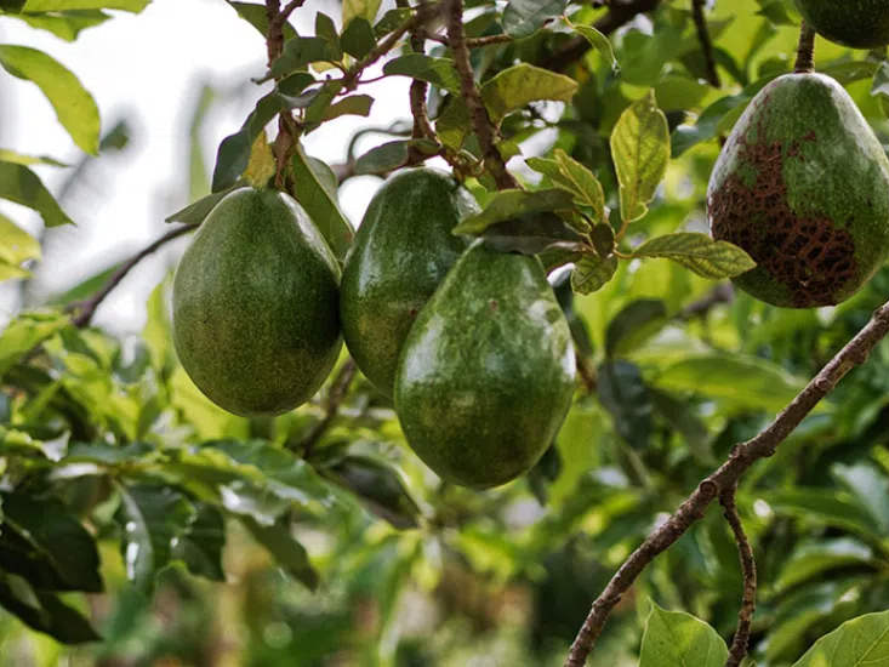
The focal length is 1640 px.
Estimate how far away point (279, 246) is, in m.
0.914
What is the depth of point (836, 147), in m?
0.930
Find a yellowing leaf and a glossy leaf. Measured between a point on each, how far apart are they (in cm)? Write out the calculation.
Yellowing leaf: pixel (639, 155), depth ≈ 88.0 cm
Glossy leaf: pixel (699, 254), depth ≈ 87.3 cm
Gap across the image ≈ 6.1 cm
Depth gap = 88.0 − 87.3 = 0.7 cm
Distance = √(gap across the image² + depth gap²) = √(6.1² + 0.7²) = 6.1 cm
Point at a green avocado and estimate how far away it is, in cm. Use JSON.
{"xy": [485, 371], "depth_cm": 82.3}
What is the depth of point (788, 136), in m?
0.938
